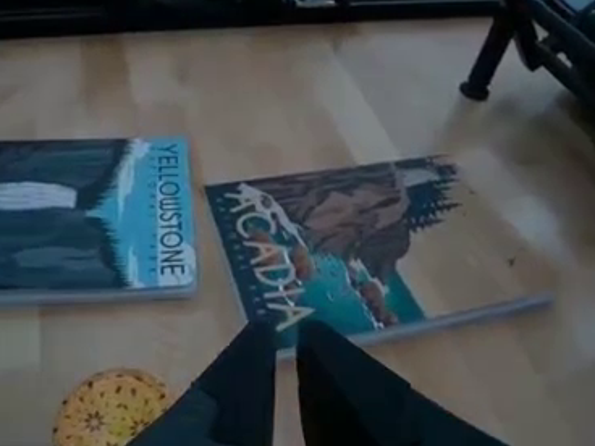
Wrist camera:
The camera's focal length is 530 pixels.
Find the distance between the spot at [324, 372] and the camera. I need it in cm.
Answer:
~8.0 centimetres
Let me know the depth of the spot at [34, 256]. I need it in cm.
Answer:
~33.0 centimetres
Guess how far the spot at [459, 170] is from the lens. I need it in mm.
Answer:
~484 millimetres
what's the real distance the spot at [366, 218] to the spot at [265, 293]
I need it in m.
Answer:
~0.112 metres
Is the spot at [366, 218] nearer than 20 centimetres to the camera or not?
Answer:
nope
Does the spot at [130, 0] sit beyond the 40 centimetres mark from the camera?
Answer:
yep
